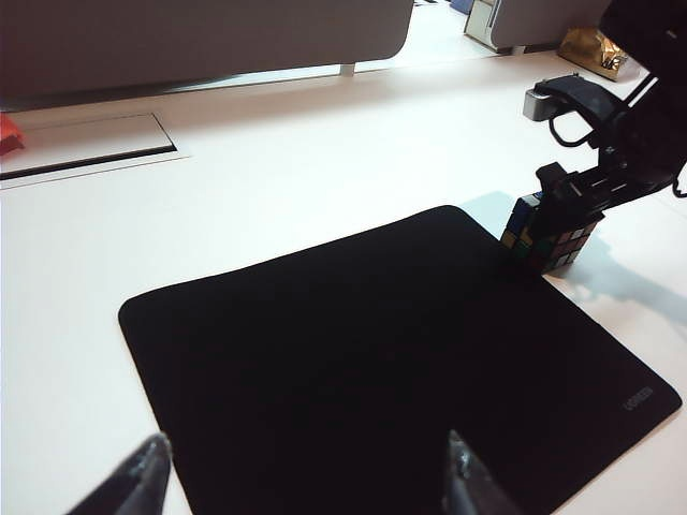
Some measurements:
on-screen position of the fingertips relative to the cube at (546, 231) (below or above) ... below
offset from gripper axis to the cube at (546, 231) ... right: 189 millimetres / down: 121 millimetres
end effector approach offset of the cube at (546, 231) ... 353 millimetres
